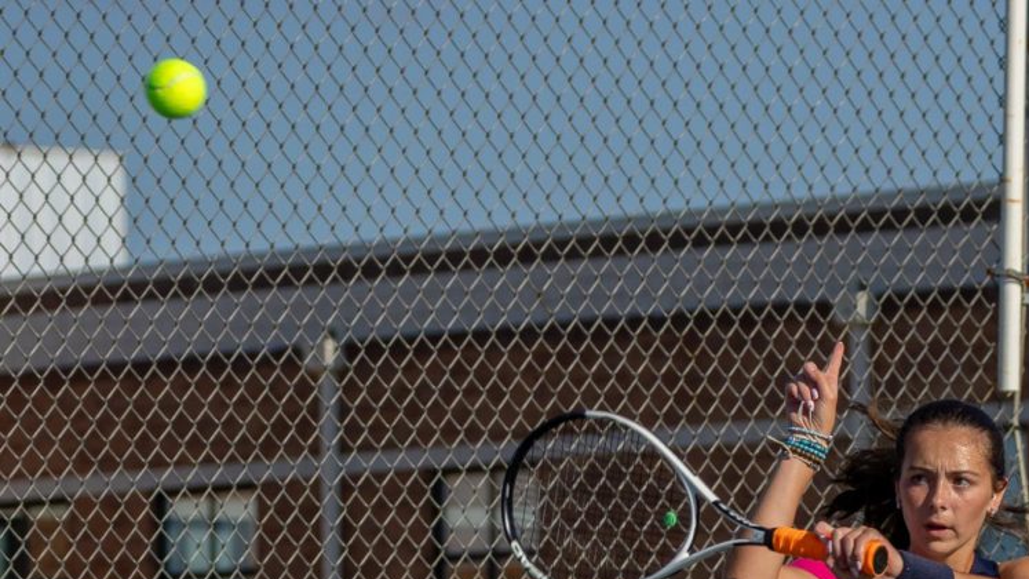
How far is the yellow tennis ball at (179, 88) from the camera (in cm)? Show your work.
Endpoints: (144, 88), (207, 88)
Real size ~ 14.4 cm
Size in pixels = 207 - 144 = 63 px
Focal length ~ 7100 px
Distance = focal length * real size / size in pixels = 7100 * 14.4 / 63 = 1622.9 cm
